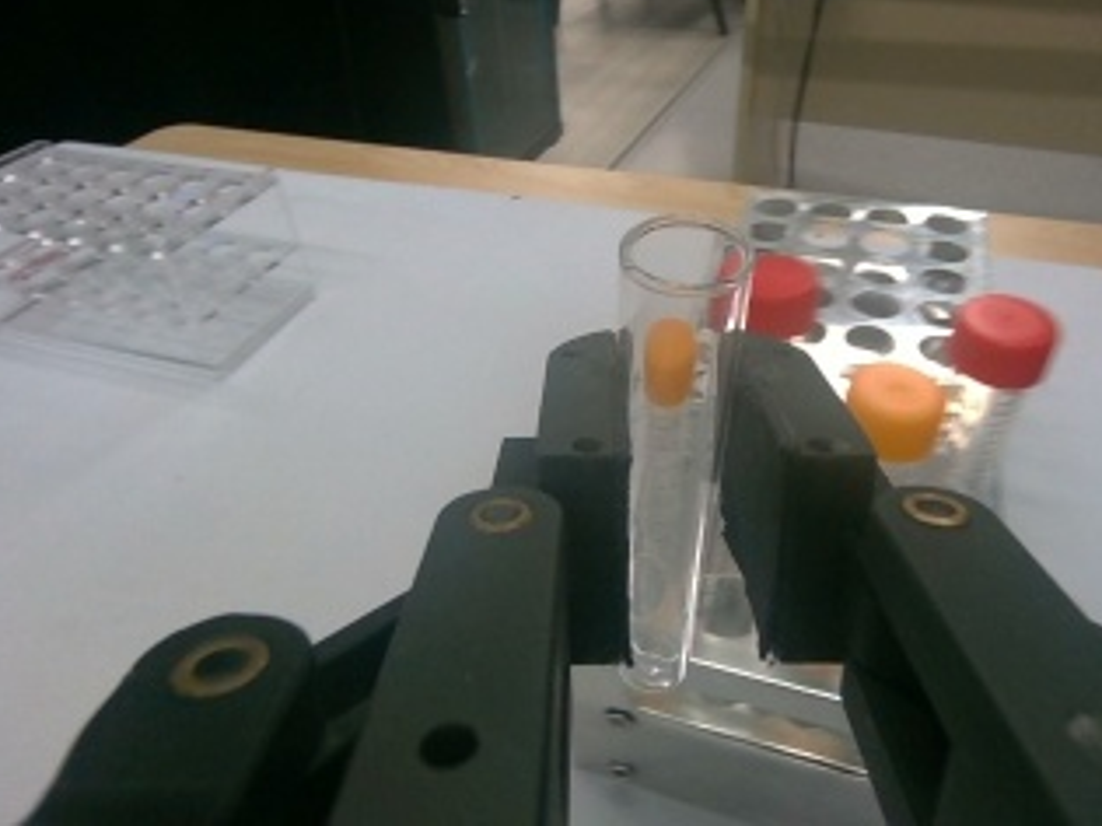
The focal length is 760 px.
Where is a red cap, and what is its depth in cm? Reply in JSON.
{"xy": [1002, 341], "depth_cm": 15.7}
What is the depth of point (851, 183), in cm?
210.0
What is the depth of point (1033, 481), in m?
0.311
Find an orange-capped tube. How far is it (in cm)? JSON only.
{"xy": [893, 397], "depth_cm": 15.2}
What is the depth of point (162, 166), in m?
0.395
